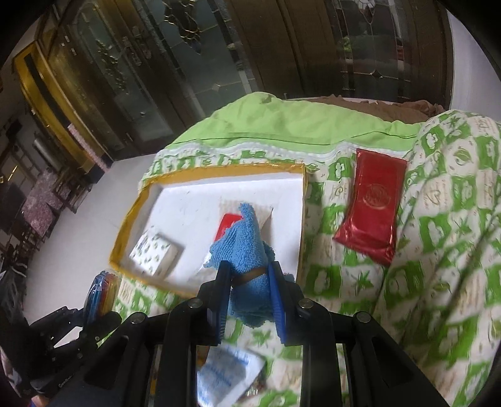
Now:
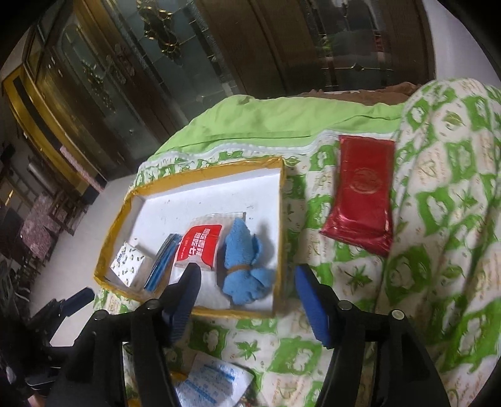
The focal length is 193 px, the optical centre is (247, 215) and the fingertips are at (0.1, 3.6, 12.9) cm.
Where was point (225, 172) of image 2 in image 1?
[248, 171]
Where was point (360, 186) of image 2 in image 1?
[371, 200]
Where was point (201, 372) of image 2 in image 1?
[218, 357]
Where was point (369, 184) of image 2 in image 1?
[379, 200]
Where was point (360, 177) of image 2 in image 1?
[372, 192]
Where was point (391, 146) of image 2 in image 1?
[403, 164]
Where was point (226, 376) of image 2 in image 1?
[240, 362]
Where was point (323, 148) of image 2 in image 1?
[341, 160]
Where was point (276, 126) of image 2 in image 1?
[298, 131]
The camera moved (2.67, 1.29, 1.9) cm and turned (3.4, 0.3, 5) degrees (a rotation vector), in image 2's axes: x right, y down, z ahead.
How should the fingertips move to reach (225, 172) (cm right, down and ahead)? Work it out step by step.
Match in image 1: (248, 171)
Lens distortion: small
Without the rotation = (248, 171) rotated by (-3.4, -0.3, -5) degrees = (244, 183)
Parallax in x = 244 - 225 = 19 px
Pixels from centre = 244 - 247 = -3 px
Depth = (focal length × move right - pixels from centre × move ahead) / parallax = (193 × 2.67 - (-3) × 1.9) / 19 = (515.31 - (-5.7)) / 19 = 521.01 / 19 = 27.4 cm
Right of the camera ≈ -3.2 cm
Down from the camera ≈ -6.4 cm
Offset = (right, down, depth) - fingertips = (-3.2, -6.4, 27.4) - (0.1, 3.6, 12.9) = (-3.3, -10.0, 14.5) cm
Between the fingers? no
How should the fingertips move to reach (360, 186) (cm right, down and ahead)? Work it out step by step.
Match in image 1: (371, 200)
Lens distortion: noticeable, but triangulation still works here
Without the rotation = (371, 200) rotated by (-3.4, -0.3, -5) degrees = (368, 201)
Parallax in y = 201 - 186 = 15 px
Pixels from centre = 201 - 215 = -14 px
Depth = (focal length × move down - pixels from centre × move ahead) / parallax = (193 × 1.29 - (-14) × 1.9) / 15 = (248.97 - (-26.6)) / 15 = 275.57 / 15 = 18.4 cm
Right of the camera ≈ 12.4 cm
Down from the camera ≈ -3.3 cm
Offset = (right, down, depth) - fingertips = (12.4, -3.3, 18.4) - (0.1, 3.6, 12.9) = (12.3, -6.9, 5.5) cm
Between the fingers? no
